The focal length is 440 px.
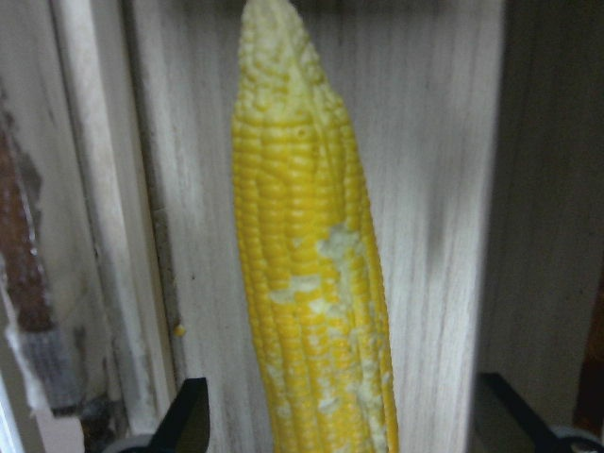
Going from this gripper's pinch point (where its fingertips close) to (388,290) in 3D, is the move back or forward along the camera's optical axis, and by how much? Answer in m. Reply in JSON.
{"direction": "forward", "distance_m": 0.035}

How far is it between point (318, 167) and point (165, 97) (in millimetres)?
64

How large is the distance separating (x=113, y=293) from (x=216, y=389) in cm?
8.3

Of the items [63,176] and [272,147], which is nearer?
[63,176]

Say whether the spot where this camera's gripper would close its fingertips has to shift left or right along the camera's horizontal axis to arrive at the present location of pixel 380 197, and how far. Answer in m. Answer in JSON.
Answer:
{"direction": "right", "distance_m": 0.019}

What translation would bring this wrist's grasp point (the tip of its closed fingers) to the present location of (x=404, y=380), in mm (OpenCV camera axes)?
(36, 17, 52)

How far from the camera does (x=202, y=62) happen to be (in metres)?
0.152

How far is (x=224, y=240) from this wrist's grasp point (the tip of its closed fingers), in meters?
0.070

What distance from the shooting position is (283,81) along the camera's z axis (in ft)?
0.417

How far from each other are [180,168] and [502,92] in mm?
131

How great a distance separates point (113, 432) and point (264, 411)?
8.1 cm

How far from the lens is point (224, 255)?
0.175 metres

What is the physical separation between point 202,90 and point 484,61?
0.109 metres

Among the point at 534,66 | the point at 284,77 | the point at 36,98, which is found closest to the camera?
the point at 36,98

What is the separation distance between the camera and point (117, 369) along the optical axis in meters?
0.138

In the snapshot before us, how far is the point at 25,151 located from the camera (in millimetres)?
88

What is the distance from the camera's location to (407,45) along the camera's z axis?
6.46 inches

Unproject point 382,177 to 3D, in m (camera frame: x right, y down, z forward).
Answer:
(0.032, -0.021, 0.178)

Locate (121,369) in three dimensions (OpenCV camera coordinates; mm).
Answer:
(-58, 45, 139)

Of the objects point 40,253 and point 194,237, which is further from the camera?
point 194,237

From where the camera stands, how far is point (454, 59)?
0.169 metres

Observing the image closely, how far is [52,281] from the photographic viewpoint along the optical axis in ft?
0.318

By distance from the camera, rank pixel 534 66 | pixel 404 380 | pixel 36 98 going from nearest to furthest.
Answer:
1. pixel 36 98
2. pixel 534 66
3. pixel 404 380

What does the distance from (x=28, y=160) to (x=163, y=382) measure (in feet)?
0.320

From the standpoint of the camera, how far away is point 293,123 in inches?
4.99

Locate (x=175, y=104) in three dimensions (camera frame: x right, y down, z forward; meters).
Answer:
(-0.046, -0.044, 0.154)

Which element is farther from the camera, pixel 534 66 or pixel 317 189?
pixel 534 66
